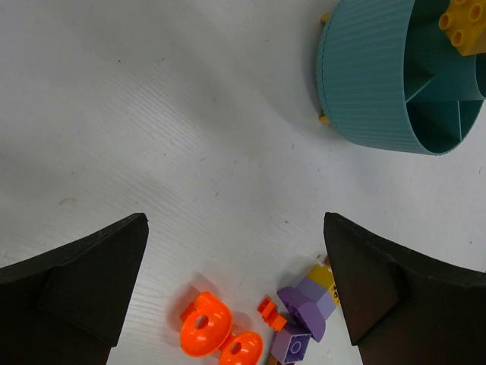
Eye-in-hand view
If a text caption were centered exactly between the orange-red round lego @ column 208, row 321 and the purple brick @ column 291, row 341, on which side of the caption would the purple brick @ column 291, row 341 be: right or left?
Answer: Right.
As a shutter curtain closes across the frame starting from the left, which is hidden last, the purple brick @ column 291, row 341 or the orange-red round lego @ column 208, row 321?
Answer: The purple brick.
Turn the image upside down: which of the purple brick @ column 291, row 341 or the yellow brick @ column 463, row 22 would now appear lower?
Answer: The yellow brick.
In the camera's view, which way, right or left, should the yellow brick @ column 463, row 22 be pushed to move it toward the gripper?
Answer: Left.
